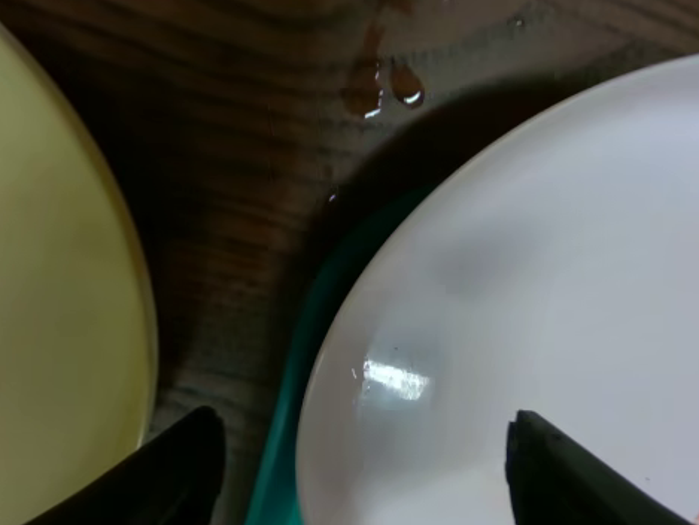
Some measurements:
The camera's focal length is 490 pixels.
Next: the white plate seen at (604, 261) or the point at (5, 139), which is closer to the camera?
the point at (5, 139)
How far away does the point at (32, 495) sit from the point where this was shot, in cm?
13.6 centimetres
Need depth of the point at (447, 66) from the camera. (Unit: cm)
12.7 centimetres
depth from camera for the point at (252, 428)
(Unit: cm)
14.8 centimetres
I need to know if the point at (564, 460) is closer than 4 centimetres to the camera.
no
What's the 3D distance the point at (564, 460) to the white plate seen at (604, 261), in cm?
7.9 centimetres
